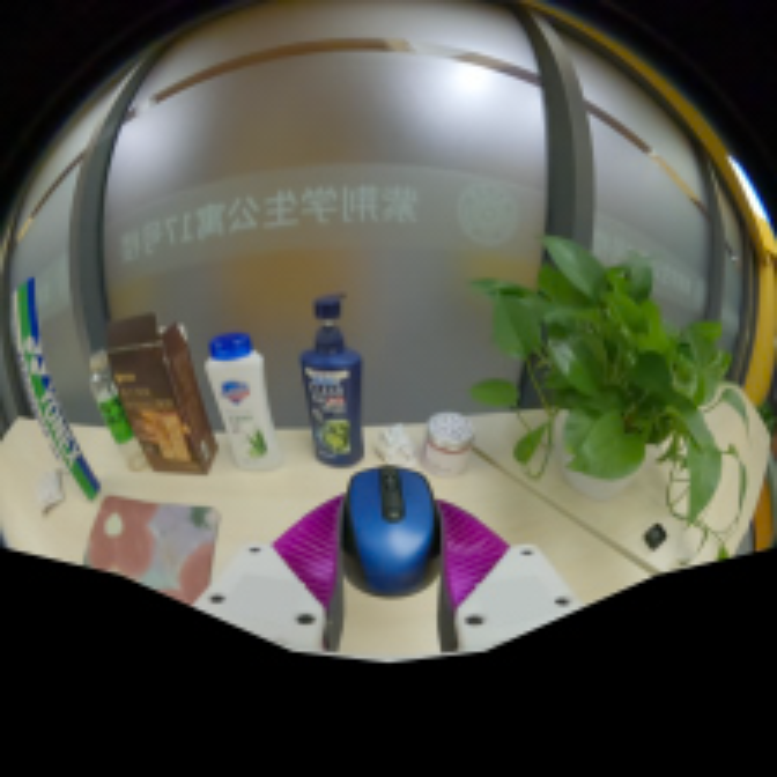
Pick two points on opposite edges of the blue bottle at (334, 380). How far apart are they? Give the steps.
Physical size ≈ 7.1 cm
Edge pixels: (303, 382), (358, 380)
Apparent size = sqrt((358 - 303)^2 + (382 - 380)^2) = 55 px
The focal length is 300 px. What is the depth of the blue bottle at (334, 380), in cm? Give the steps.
Depth = focal length * physical size / apparent size = 300 * 7.1 / 55 = 38.7 cm
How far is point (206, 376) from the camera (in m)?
0.546
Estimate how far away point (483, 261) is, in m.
0.504
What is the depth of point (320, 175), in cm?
39.5
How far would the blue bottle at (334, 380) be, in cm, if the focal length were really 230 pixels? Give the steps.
Depth = focal length * physical size / apparent size = 230 * 7.1 / 55 = 29.7 cm
